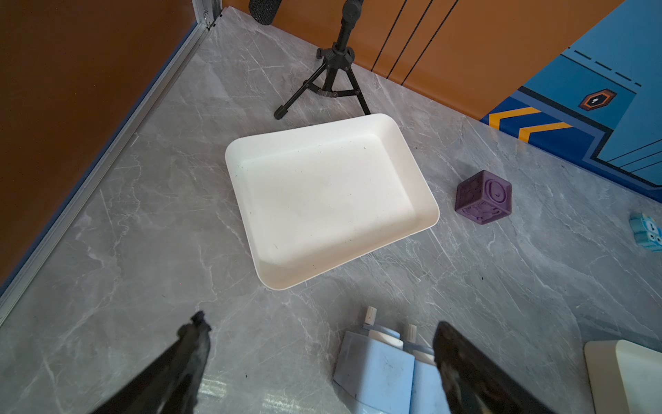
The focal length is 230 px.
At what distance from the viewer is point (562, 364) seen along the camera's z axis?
356 mm

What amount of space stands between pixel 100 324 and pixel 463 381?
12.77 inches

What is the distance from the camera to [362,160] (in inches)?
15.33

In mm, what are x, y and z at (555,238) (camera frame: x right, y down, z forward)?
(446, 62, 445)

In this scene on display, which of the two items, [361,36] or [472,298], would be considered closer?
[472,298]

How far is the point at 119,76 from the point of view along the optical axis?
33.6cm

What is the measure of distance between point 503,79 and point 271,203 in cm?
50.6

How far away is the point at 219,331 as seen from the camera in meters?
0.261

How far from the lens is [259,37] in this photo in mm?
430

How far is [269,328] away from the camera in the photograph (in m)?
0.274

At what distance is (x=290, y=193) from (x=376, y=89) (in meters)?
0.277

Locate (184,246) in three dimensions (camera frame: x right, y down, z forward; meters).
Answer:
(-0.170, 0.048, 0.282)

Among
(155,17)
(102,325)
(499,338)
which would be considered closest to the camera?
(102,325)

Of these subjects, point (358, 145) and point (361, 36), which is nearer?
point (358, 145)

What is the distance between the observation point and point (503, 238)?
1.353ft

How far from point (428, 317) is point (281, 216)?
247mm

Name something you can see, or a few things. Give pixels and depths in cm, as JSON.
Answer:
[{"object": "empty white storage box", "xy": [323, 194], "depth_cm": 35.0}]

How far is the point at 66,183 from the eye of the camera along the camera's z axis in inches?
11.75
